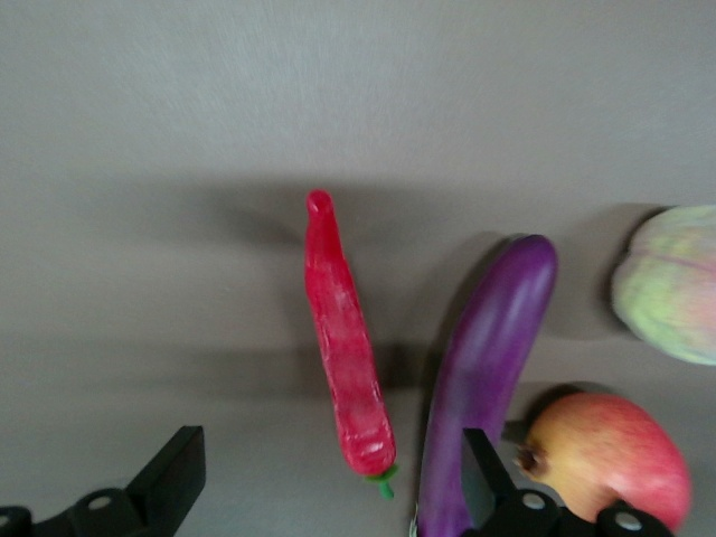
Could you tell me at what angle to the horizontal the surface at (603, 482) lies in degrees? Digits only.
30
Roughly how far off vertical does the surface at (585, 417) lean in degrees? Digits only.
16
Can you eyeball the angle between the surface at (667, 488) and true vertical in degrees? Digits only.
69
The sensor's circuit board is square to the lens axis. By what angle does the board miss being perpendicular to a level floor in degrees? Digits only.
71
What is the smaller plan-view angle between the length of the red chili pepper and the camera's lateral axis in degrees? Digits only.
77
